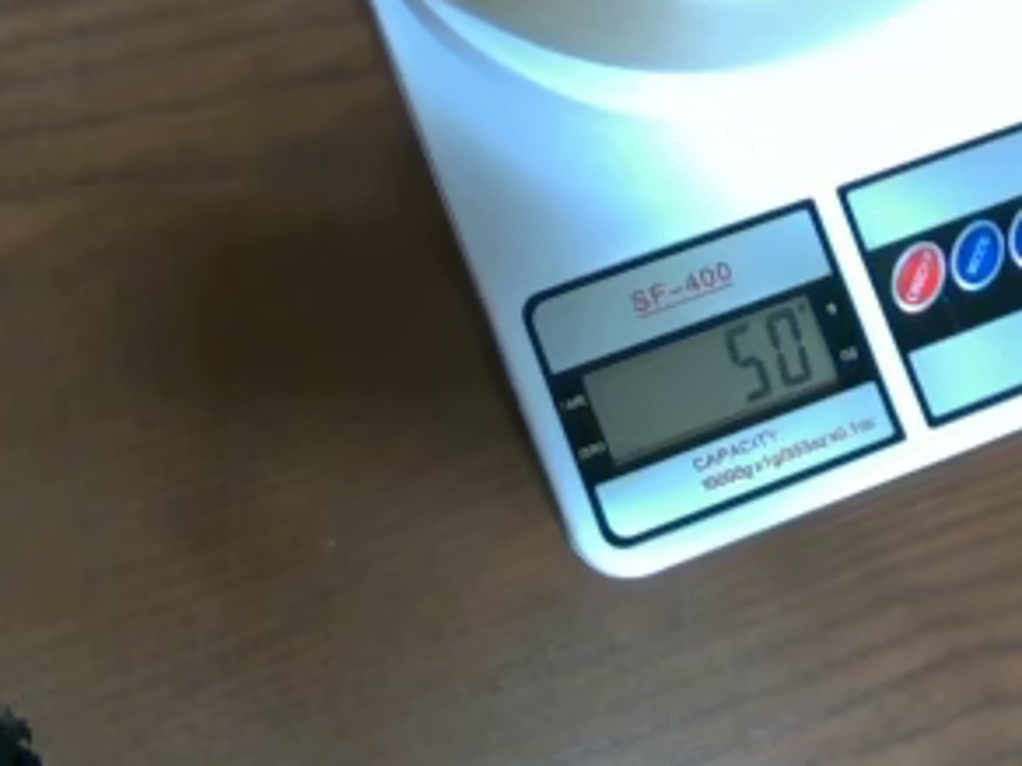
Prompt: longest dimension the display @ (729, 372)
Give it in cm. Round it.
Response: Roughly 5 cm.

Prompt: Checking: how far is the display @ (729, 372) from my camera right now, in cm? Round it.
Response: Roughly 24 cm.

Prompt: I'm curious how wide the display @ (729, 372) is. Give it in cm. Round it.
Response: Roughly 2 cm.

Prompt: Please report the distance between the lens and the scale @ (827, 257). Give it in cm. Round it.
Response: Roughly 24 cm.

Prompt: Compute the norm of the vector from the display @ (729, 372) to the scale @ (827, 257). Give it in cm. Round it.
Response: Roughly 3 cm.

